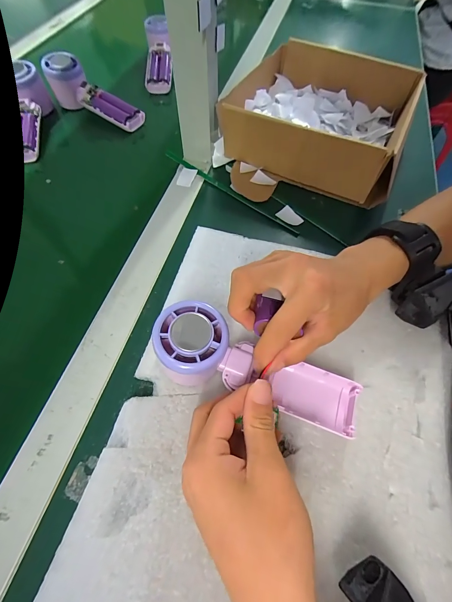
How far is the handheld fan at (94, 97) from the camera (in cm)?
44.1
